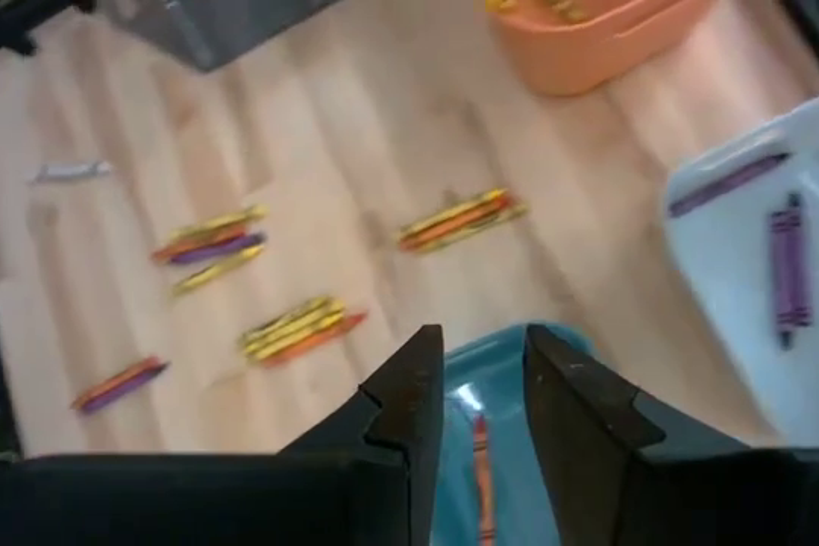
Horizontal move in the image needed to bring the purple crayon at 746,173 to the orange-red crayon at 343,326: left.
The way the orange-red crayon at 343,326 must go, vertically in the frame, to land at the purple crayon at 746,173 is up.
